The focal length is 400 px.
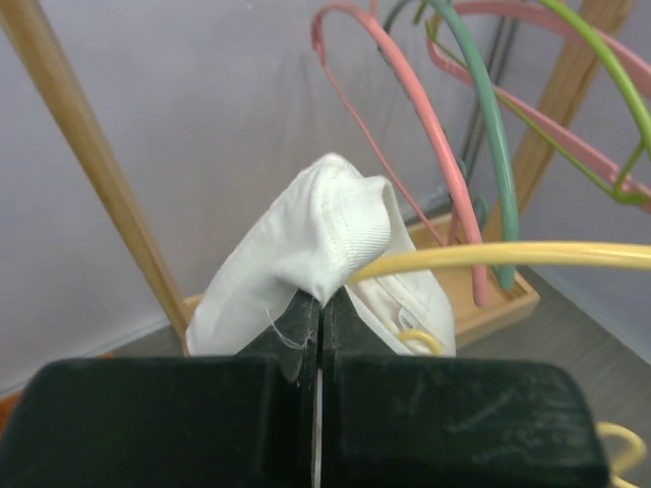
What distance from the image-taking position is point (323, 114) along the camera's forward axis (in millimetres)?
622

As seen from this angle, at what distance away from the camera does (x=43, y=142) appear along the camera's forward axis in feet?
1.467

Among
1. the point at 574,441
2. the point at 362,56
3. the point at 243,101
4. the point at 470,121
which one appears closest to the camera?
the point at 574,441

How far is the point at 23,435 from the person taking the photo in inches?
1.19

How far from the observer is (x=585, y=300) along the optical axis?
726mm

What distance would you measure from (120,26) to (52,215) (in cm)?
24.7

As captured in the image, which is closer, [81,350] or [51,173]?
[51,173]

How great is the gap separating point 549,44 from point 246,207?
56.6 cm

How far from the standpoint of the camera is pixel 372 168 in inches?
29.91

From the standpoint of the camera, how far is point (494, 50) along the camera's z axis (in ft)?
2.315

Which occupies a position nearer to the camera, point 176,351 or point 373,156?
point 176,351

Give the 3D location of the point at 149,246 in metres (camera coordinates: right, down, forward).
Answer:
(-0.166, 0.001, 0.373)

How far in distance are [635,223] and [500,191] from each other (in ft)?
1.701

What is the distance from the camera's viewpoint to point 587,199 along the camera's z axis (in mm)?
687

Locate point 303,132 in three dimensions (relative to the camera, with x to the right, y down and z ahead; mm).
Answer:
(-34, -177, 624)

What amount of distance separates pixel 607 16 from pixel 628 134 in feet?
0.853

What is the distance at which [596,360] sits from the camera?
63.9 centimetres

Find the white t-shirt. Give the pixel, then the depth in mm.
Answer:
[326,229], 126 mm
